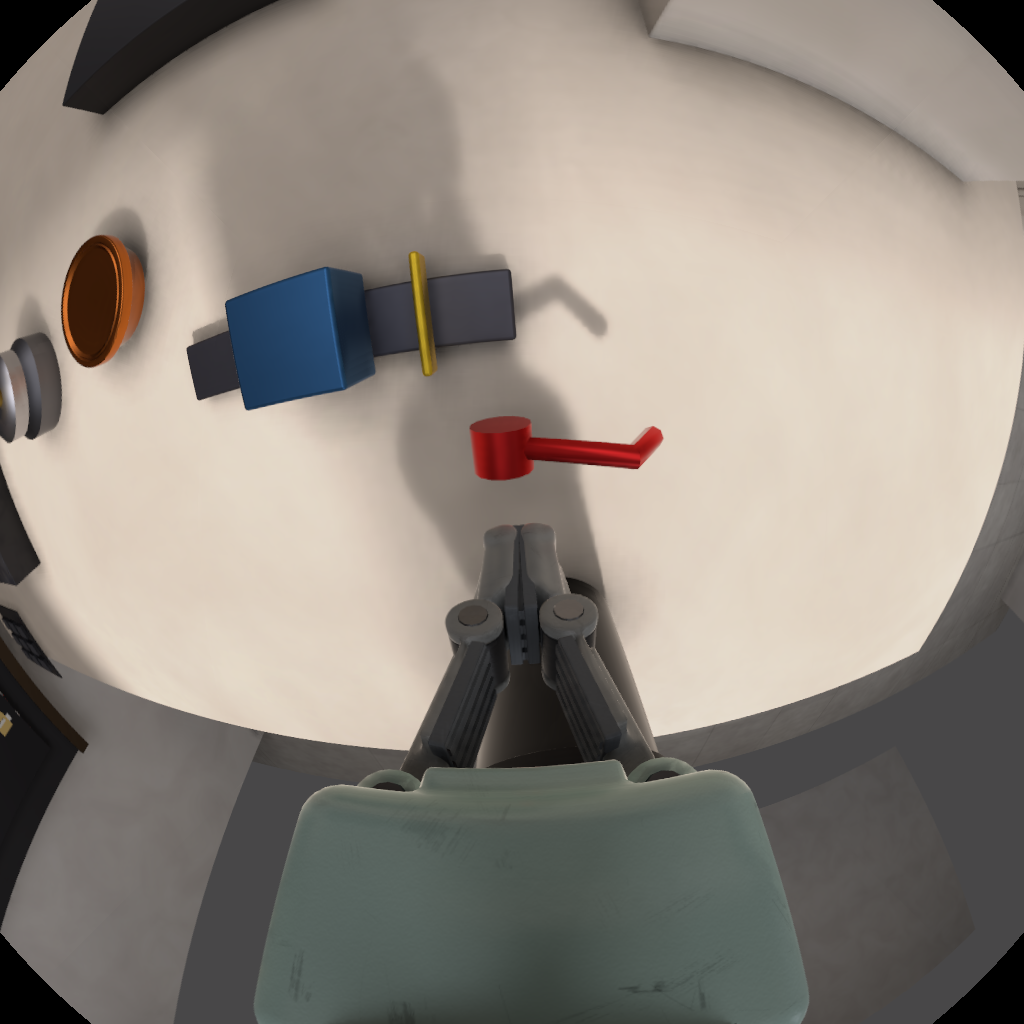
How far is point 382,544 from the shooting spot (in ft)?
0.82

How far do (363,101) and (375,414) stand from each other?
18.8cm

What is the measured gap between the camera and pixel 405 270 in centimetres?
17.3

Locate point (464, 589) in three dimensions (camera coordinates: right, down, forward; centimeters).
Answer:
(-3.2, 5.3, 26.7)

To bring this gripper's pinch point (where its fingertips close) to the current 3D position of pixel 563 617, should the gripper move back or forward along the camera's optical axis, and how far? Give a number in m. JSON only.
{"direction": "back", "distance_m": 0.039}

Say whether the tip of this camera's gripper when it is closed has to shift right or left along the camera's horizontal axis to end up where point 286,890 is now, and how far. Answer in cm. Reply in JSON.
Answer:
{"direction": "left", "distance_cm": 3.4}

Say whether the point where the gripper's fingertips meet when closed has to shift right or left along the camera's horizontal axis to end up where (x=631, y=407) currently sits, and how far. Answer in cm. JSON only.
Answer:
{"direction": "right", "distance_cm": 6.3}

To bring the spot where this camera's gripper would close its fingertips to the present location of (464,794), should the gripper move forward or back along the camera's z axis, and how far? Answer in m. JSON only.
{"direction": "back", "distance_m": 0.086}

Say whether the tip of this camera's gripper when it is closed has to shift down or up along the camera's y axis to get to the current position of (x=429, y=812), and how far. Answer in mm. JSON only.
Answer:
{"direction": "down", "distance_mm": 20}

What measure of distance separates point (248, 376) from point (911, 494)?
0.49 metres

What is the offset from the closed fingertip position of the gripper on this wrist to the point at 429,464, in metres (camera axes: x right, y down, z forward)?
(-0.050, -0.048, 0.090)

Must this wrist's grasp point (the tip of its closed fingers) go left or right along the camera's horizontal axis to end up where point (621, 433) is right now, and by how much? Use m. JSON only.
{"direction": "right", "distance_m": 0.058}

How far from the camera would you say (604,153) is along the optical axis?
14.2cm

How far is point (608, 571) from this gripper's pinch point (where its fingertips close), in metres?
0.14

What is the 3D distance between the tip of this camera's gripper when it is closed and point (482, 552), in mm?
120

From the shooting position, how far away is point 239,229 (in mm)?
151

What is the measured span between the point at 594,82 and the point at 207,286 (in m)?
0.25

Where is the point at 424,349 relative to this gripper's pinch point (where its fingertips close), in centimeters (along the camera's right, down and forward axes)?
(-4.3, -9.5, 3.3)

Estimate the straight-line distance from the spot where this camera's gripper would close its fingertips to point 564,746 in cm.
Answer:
7.9

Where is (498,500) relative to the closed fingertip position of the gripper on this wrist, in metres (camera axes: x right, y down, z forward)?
(-0.011, -0.028, 0.100)
